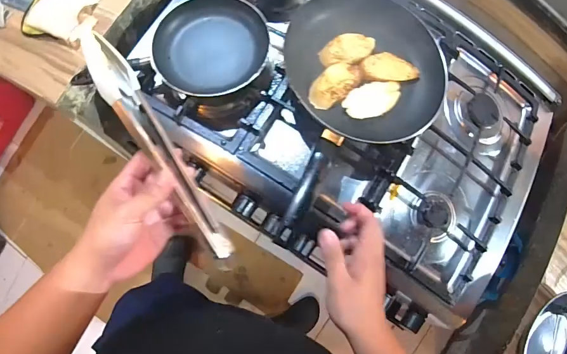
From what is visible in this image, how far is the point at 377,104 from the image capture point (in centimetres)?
63.2

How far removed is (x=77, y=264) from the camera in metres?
0.352

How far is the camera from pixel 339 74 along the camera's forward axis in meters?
0.639

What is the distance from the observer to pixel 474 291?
2.087 ft

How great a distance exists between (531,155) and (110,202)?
749 mm

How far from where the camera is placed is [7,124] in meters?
1.350

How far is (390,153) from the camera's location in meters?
0.668

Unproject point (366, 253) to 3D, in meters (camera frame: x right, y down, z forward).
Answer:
(0.103, 0.089, 0.463)

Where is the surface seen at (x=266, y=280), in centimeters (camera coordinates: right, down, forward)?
(-5.7, 37.2, 138.3)

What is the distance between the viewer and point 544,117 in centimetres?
68.5

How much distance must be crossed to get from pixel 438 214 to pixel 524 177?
0.225 m

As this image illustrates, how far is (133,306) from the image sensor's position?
2.188ft

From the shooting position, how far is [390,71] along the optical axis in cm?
64.6

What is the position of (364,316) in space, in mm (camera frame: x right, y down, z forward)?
(99, 157, 429)

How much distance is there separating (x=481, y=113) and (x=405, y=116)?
7.59 inches
